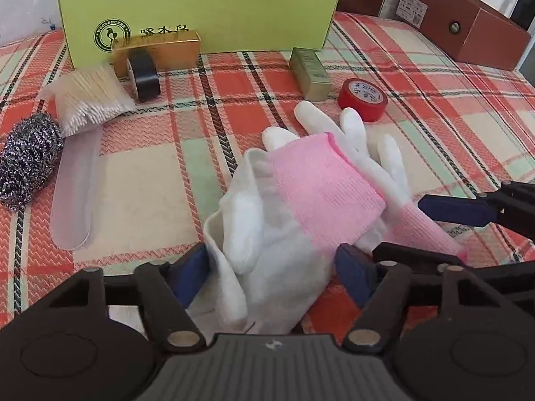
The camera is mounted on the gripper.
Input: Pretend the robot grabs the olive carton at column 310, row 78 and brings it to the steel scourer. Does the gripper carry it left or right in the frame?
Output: left
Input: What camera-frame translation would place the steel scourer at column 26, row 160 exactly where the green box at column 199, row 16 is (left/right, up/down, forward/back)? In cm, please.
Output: right: 8.1 / up: 13.9 / forward: 11.1
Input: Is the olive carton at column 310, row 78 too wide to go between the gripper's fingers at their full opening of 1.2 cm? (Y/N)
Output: Y.
